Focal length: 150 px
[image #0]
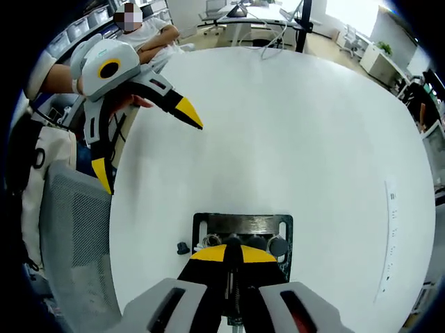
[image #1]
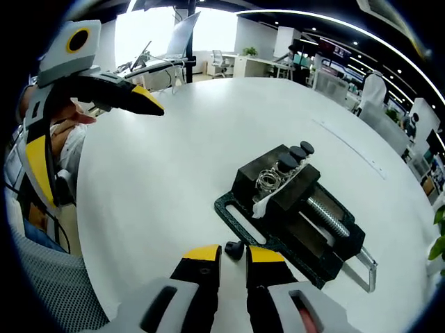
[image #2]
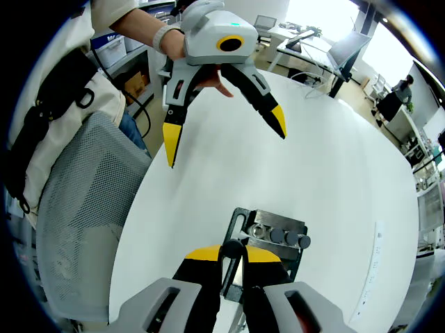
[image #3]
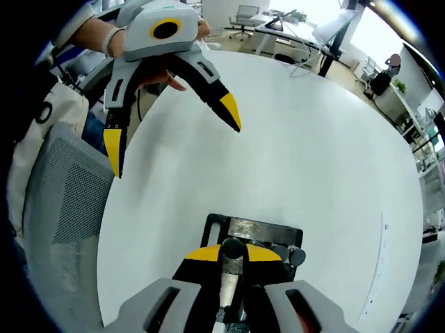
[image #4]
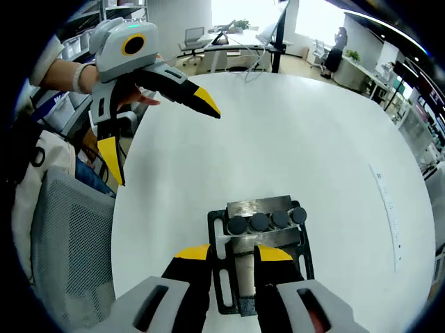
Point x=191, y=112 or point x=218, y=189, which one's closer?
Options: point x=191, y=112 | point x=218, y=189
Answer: point x=218, y=189
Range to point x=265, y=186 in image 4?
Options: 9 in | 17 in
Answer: 9 in
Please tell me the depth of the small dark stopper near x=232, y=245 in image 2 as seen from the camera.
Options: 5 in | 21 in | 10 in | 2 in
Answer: 5 in
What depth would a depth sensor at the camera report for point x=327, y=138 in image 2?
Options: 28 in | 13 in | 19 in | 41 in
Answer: 13 in
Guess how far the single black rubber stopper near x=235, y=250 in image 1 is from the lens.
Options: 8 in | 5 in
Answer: 5 in
